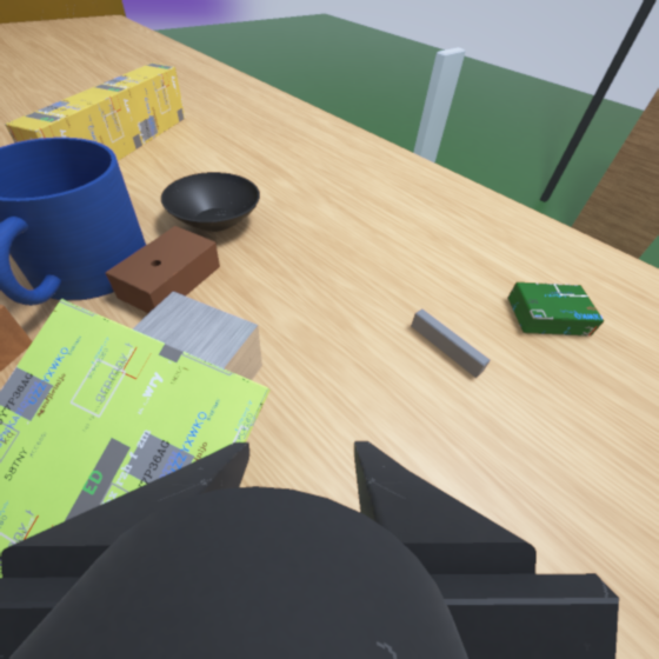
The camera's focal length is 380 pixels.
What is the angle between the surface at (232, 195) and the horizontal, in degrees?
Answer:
43
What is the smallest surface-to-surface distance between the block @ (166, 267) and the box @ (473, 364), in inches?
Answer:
6.4
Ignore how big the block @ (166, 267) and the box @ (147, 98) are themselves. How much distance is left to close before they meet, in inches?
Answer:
6.0
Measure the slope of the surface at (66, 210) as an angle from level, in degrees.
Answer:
90
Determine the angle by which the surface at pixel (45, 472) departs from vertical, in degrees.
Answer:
65
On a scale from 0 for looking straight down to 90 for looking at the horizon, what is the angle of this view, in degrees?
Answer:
42
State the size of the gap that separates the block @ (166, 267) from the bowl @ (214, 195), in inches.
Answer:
0.3
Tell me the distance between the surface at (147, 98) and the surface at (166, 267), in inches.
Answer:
11.5
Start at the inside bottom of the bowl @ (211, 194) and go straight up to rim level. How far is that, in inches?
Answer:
1.0
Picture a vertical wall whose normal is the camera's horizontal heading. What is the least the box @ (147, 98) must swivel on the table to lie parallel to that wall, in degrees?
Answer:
73
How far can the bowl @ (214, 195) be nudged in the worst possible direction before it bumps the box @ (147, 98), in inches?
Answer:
4.4
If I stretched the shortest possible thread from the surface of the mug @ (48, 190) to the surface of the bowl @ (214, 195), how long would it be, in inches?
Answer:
0.9
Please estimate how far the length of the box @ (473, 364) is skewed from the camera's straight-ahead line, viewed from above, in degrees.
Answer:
45
